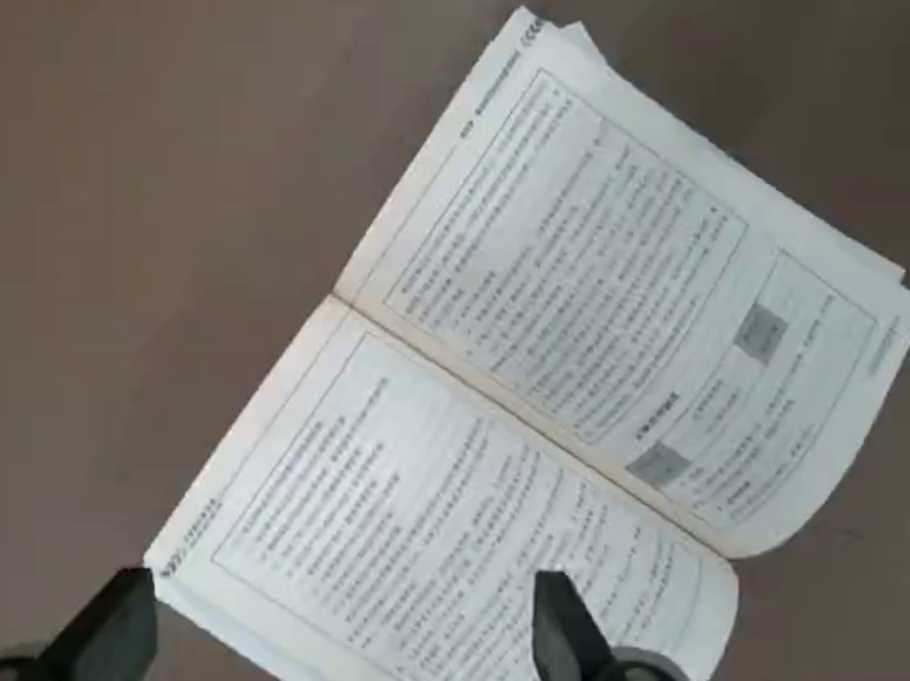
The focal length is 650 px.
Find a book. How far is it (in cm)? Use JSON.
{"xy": [590, 358], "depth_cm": 28.8}
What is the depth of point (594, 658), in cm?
10.6
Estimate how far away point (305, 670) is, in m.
0.29
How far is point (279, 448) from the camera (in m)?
0.27
